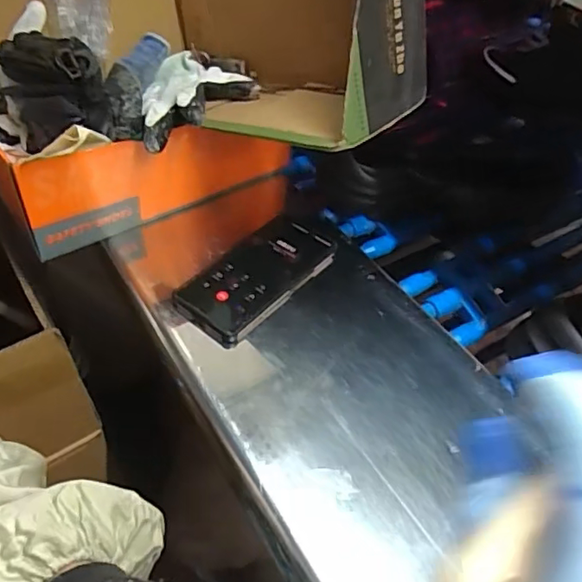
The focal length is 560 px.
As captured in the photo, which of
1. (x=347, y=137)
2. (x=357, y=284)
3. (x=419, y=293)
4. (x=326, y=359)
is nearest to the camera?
(x=347, y=137)

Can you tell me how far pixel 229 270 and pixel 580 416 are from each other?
1.360 ft

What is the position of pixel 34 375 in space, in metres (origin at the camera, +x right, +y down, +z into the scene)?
(-0.267, 0.088, 0.571)

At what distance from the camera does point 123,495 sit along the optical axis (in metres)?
0.339

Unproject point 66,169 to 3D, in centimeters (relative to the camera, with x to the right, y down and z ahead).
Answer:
(-20.1, -10.8, 48.9)

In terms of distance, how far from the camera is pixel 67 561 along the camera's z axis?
294mm

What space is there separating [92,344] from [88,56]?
565 millimetres

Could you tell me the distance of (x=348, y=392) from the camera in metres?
0.480

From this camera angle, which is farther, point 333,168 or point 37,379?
point 333,168

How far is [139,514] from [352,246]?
1.214ft

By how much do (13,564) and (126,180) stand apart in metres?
0.368

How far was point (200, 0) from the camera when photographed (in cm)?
80.8

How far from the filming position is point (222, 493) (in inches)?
38.13

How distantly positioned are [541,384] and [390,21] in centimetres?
35.8

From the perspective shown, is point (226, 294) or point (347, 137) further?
point (226, 294)

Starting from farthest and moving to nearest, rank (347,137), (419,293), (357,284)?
(419,293)
(357,284)
(347,137)

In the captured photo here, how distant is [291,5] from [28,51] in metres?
0.393

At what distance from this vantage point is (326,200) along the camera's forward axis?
0.675 m

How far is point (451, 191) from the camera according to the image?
678mm

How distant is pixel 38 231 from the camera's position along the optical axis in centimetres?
52.4

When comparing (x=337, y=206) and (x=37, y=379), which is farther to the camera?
(x=337, y=206)

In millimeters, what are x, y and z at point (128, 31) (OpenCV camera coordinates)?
(-297, -474, 1002)

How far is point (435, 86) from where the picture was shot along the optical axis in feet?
3.633
